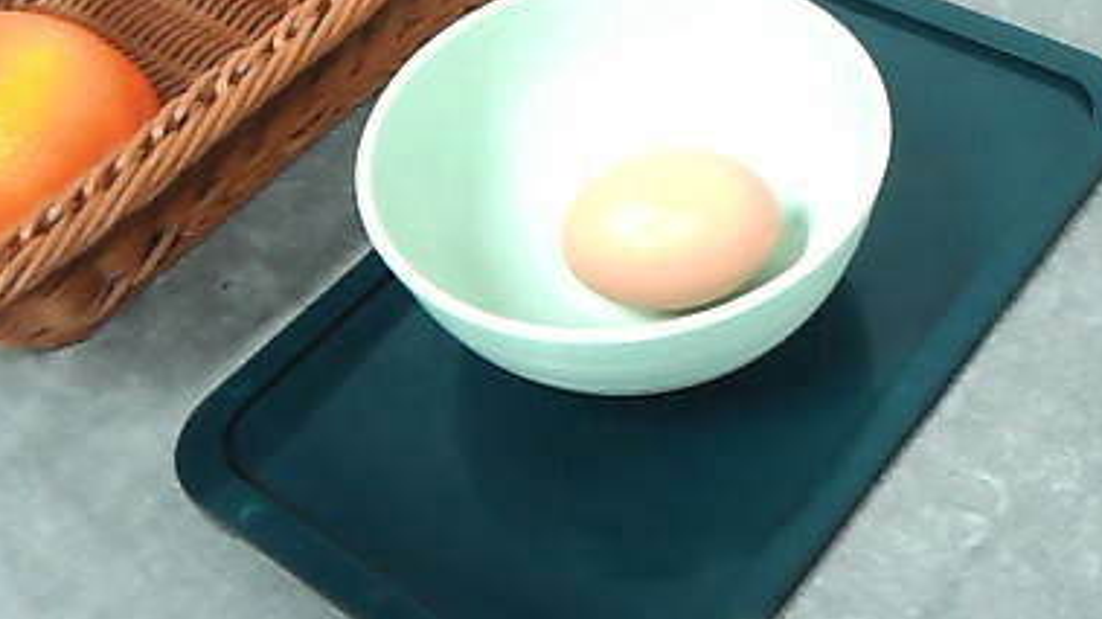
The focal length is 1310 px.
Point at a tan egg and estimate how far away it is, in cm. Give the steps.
Location: (670, 228)
Edge pixels: (562, 232), (786, 232)
Size in pixels = 786 - 562 = 224 px
Real size ≈ 5.9 cm
Depth = focal length × real size / size in pixels = 1310 × 5.9 / 224 = 34.5 cm
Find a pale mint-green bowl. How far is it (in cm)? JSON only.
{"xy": [466, 184], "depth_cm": 35.7}
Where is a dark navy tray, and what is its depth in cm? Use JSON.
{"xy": [960, 216], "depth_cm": 38.2}
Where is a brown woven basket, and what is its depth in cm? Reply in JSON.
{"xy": [15, 289], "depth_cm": 32.5}
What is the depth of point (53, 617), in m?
0.34
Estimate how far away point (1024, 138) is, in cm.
39.8
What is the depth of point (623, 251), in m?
0.33
